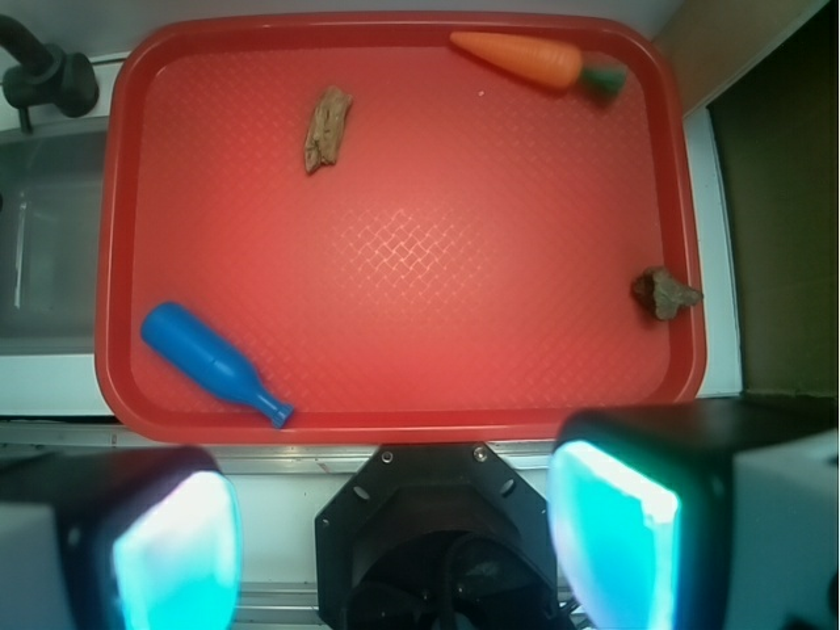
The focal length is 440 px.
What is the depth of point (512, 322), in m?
0.297
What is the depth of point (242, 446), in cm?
28.7
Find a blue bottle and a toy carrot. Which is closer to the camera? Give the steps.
Blue bottle: pixel (209, 360), depth ≈ 27.2 cm
Toy carrot: pixel (532, 58), depth ≈ 30.1 cm
Comparison: 27.2 < 30.1
Closer: blue bottle
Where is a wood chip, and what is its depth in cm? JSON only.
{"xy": [326, 129], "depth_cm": 29.4}
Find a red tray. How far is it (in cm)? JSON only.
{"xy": [394, 419], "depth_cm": 28.3}
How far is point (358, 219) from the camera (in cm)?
30.0
